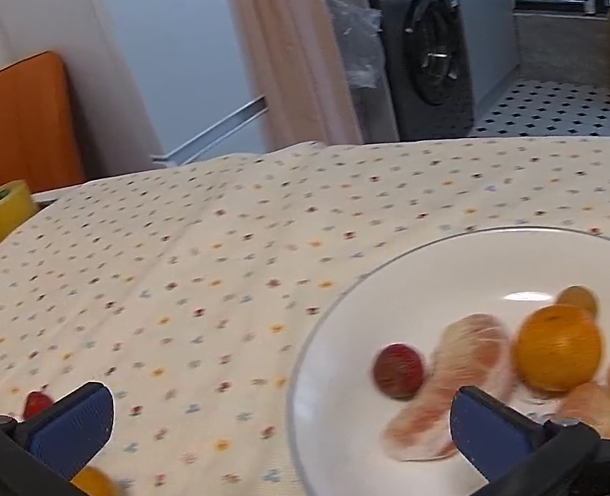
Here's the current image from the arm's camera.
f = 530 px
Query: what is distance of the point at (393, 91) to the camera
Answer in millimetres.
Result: Maybe 1639 mm.
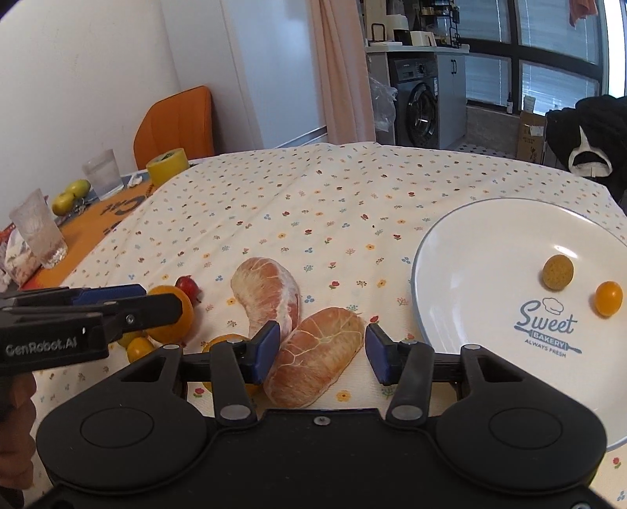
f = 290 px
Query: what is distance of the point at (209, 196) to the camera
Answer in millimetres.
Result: Maybe 386 mm.
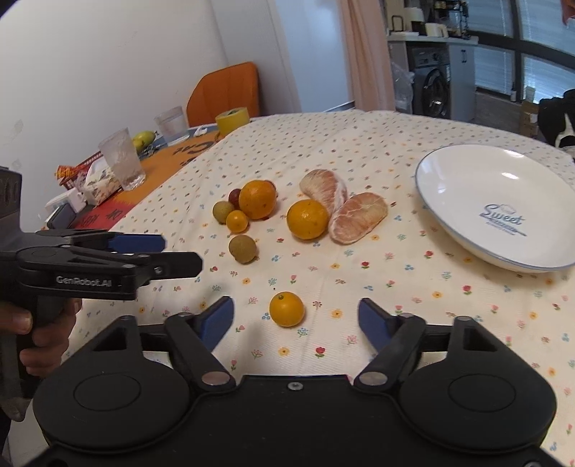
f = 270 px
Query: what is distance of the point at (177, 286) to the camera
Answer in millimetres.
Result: Maybe 245 mm.
